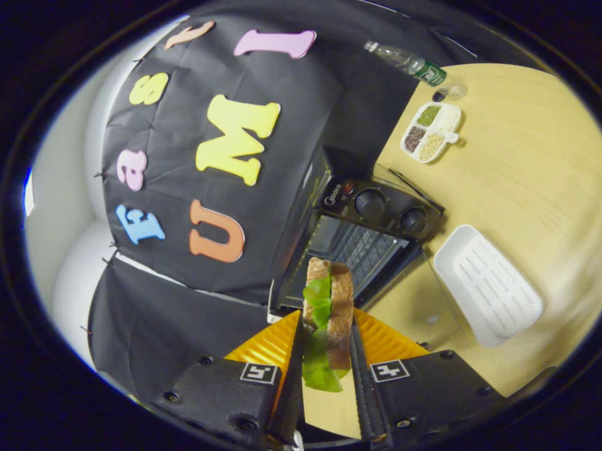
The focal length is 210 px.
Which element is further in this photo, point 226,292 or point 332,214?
point 226,292

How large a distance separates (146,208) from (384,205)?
103.9cm

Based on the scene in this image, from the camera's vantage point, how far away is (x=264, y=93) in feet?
1.737

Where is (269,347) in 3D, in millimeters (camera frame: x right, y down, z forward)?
(-18, 70, 85)

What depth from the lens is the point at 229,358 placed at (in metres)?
0.069

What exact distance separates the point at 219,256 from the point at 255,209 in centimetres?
32.7

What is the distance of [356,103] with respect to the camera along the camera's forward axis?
528 millimetres

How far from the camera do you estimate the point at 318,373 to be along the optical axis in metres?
0.092

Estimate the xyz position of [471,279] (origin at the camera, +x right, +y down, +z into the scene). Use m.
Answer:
(0.198, 0.072, 0.164)

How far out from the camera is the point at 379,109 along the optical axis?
0.531 m

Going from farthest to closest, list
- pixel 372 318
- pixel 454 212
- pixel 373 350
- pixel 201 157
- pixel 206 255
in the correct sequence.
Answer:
pixel 206 255
pixel 201 157
pixel 454 212
pixel 372 318
pixel 373 350

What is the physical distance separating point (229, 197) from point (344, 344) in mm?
756

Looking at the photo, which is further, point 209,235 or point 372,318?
point 209,235

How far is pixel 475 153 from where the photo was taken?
0.206 metres

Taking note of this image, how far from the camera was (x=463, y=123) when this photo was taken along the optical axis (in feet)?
0.750

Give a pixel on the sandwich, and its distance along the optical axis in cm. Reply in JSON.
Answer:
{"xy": [328, 313], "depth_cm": 10.8}

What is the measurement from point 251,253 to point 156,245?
55.3 centimetres

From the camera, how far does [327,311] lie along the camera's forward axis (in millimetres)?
108
